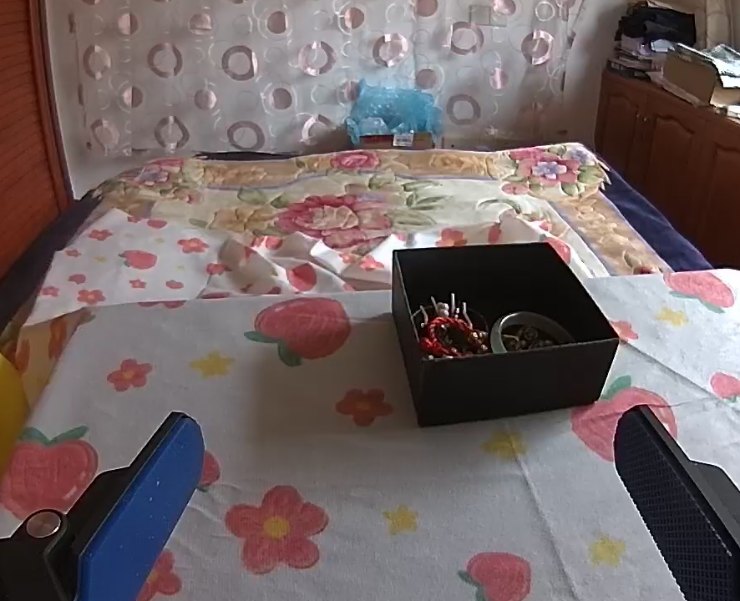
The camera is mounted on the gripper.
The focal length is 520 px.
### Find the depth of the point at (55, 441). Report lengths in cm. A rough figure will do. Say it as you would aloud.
Twenty-nine centimetres

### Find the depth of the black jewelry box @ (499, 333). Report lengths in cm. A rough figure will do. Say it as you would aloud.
Thirty-three centimetres

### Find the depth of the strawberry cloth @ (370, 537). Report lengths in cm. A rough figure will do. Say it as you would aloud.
Twenty-five centimetres

